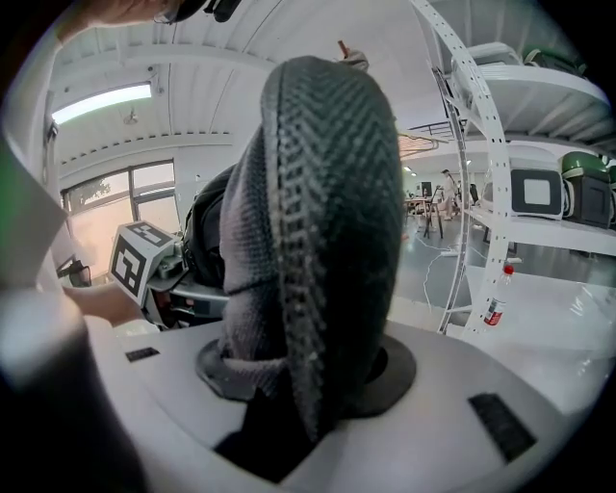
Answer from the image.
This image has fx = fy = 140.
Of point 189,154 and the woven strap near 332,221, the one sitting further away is point 189,154.
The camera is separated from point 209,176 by 2295 mm.
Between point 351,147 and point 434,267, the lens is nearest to point 351,147.
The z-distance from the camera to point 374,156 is 38 mm.
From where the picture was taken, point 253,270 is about 56 mm away.
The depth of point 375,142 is 37 mm.
